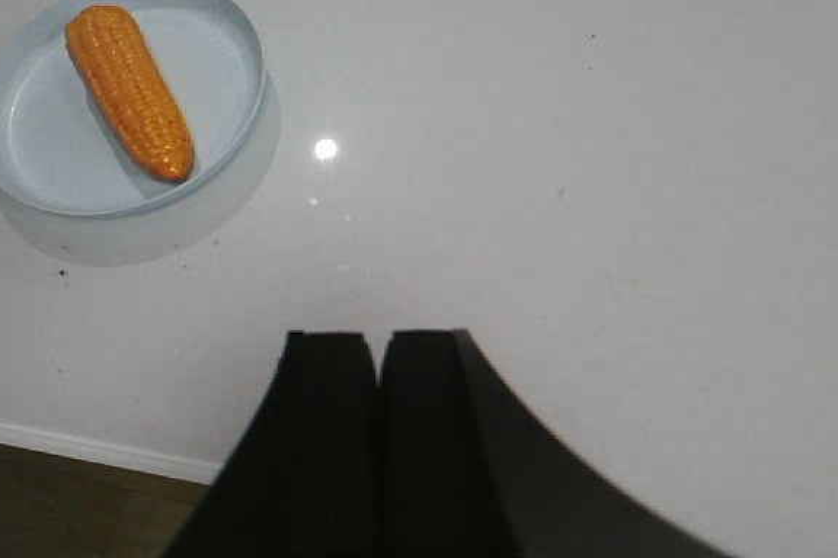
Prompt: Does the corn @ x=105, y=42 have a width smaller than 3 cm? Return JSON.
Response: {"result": false}

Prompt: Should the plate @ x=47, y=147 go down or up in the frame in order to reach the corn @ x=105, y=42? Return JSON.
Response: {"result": "up"}

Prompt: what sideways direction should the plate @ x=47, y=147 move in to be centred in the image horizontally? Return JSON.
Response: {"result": "right"}

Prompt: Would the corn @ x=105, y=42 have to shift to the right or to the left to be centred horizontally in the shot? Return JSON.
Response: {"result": "right"}

